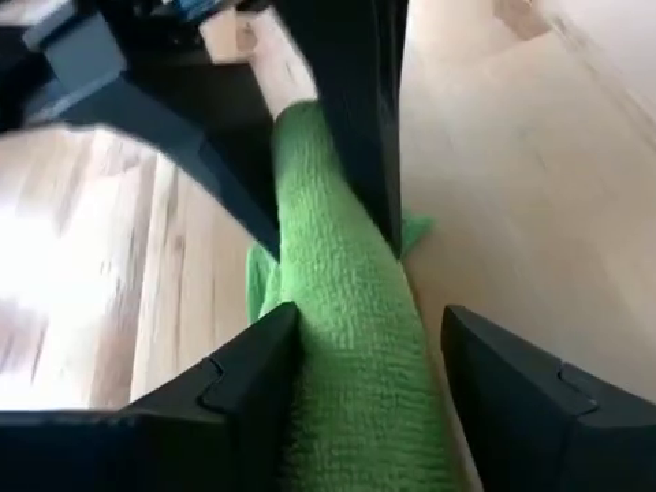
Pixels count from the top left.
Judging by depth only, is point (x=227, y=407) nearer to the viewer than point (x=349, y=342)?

Yes

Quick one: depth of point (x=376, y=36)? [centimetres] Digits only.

10.2

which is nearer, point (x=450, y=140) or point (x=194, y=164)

point (x=194, y=164)

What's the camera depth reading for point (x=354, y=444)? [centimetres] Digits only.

8.4

